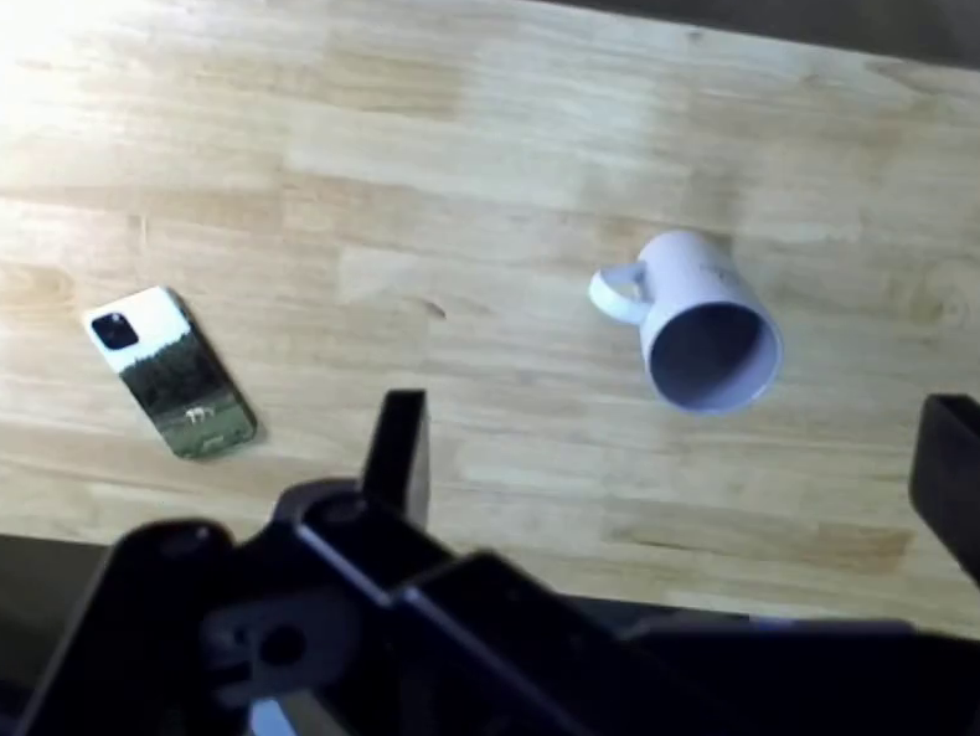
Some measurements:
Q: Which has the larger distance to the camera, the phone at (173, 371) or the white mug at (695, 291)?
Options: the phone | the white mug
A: the phone
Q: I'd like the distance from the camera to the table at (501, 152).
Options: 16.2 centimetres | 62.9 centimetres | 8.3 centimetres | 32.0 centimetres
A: 62.9 centimetres
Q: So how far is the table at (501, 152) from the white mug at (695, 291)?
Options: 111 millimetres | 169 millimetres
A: 169 millimetres
